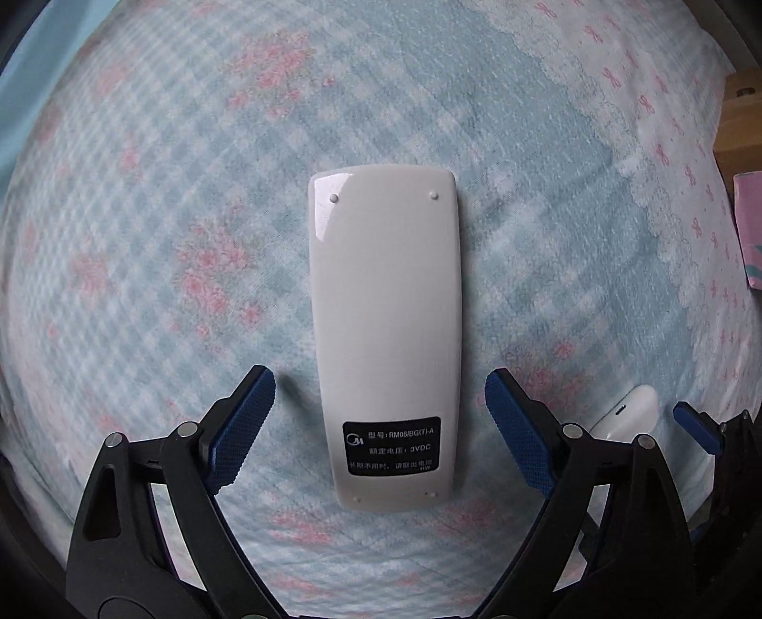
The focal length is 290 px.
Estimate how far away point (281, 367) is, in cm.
12.0
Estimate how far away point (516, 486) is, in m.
0.13
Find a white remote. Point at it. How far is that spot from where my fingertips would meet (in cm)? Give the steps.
Where the fingertips would meet: at (381, 368), depth ≈ 13.1 cm
White remote: at (385, 235), depth ≈ 10.0 cm
Ahead = object depth − fingertip depth = 10.0 − 13.1 = -3.1 cm
Right of the fingertips ≈ 0.1 cm
Down from the fingertips ≈ -5.4 cm
Distance = √(ahead² + right² + down²) = √((-3.1)² + 0.1² + (-5.4)²) = 6.2 cm
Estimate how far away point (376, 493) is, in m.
0.11
